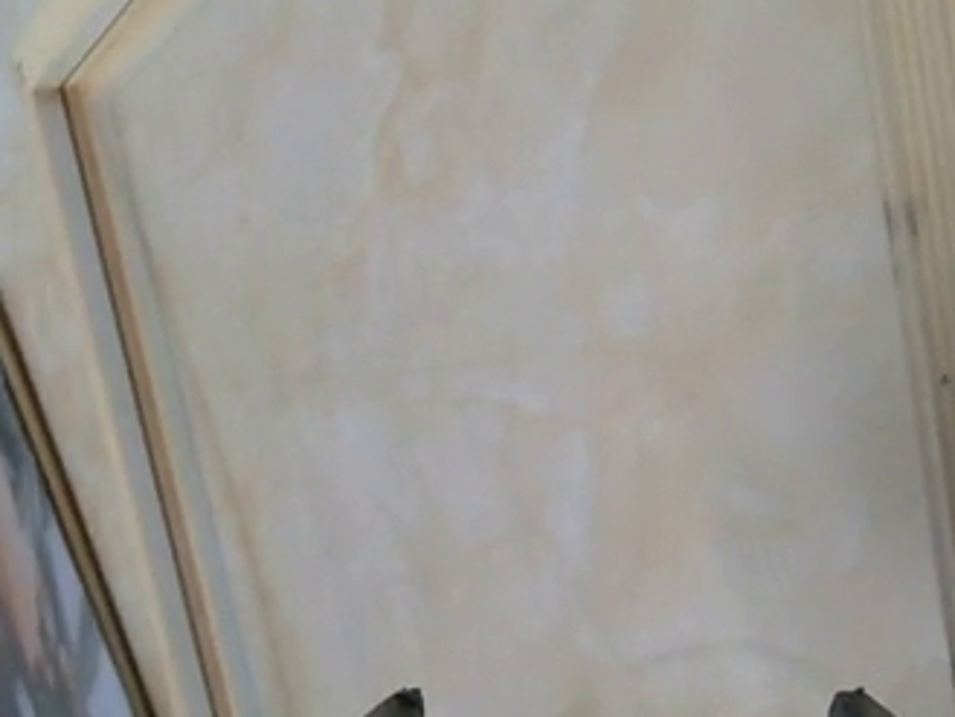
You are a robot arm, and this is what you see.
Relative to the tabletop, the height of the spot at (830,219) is 0.00 m.
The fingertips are 0.04 m off the tabletop.
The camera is 0.12 m above the tabletop.
